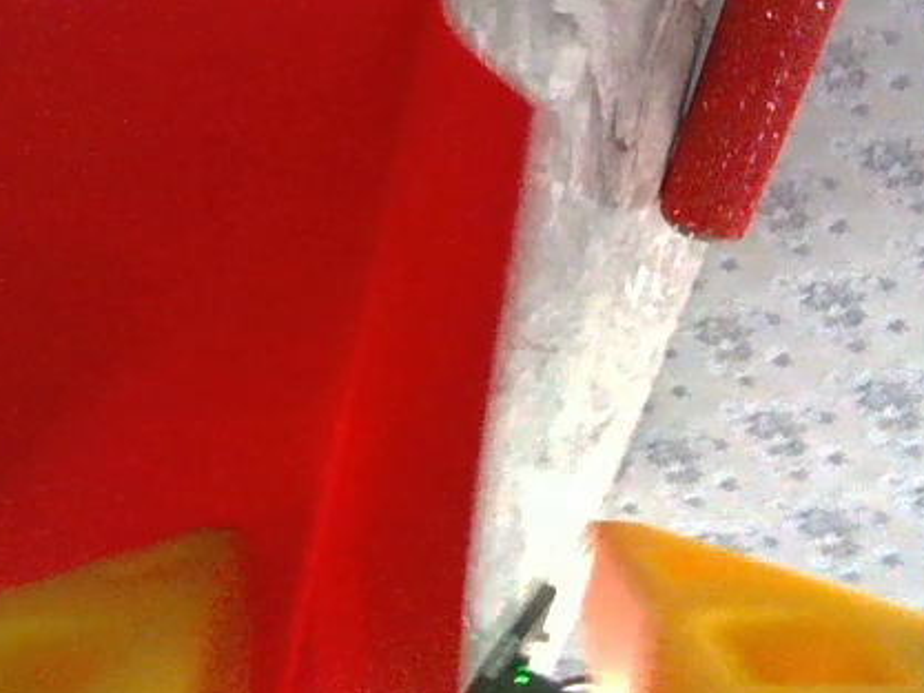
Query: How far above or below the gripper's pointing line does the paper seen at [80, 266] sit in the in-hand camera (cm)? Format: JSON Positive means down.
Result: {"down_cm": -3.2}
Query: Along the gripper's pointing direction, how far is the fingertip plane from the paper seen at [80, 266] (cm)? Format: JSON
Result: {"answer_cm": 1.0}
